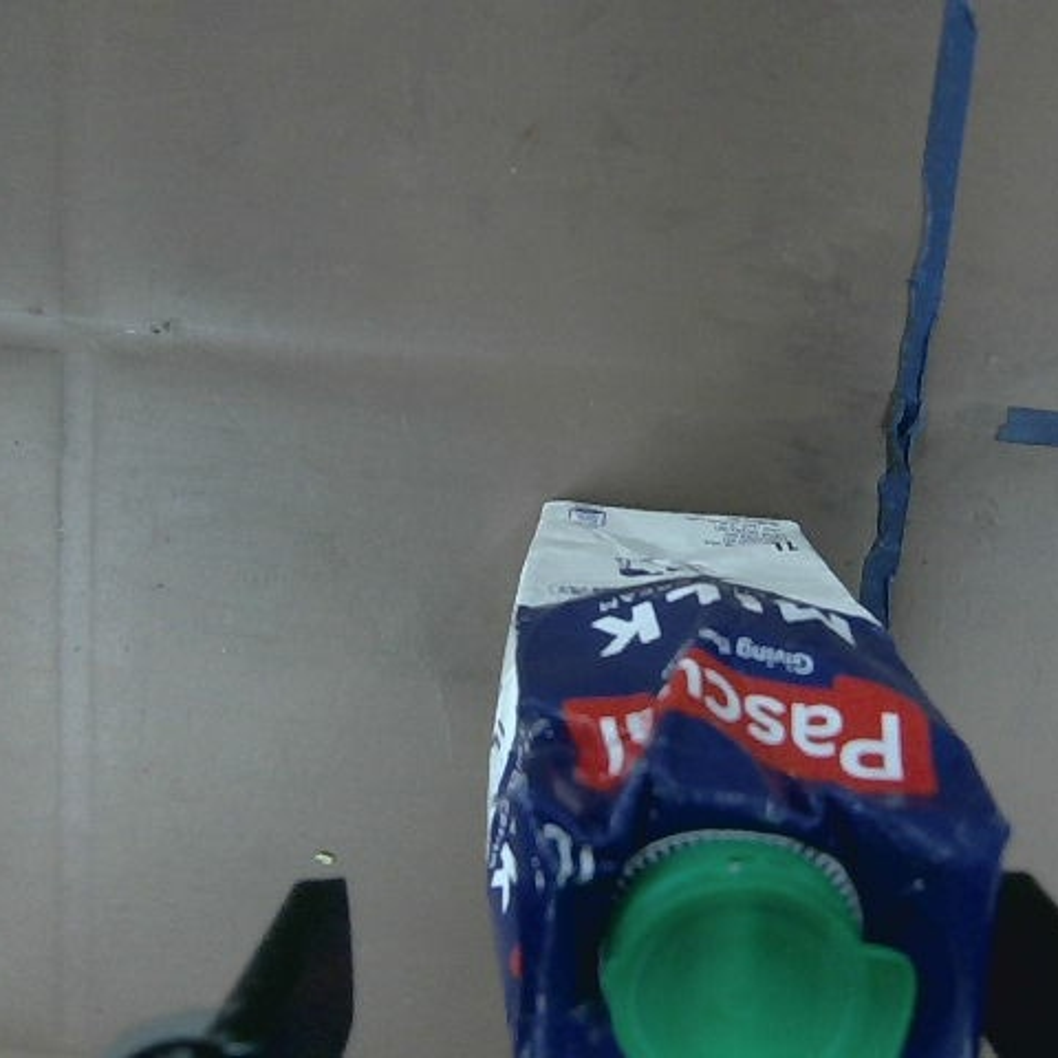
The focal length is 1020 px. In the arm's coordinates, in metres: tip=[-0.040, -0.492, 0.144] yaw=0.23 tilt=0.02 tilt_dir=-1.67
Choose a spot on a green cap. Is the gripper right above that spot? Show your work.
Green cap: at (739, 957)
Where the gripper would land: (627, 665)
Error right in the image ≈ 0.007 m
Error up in the image ≈ 0.016 m (as if seen from straight overhead; perspective puts the point's pixel below the landing spot)
Image right, in the arm's axes = (cos(yaw), sin(yaw)) = (cos(0.23), sin(0.23)) = (0.974, 0.228)
Image up, in the arm's axes = (-sin(yaw), cos(yaw)) = (-0.228, 0.974)
Move = error right × image right + error up × image up = 0.007 × (0.974, 0.228) + 0.016 × (-0.228, 0.974) = (0.003, 0.017) m
Goal = tip + move = (-0.040, -0.492) + (0.003, 0.017) = (-0.037, -0.475) m
Length of the move = √(0.003² + 0.017²) = 0.017 m
Lined up (within 0.02 m)? 0.017 < 0.02, so yes
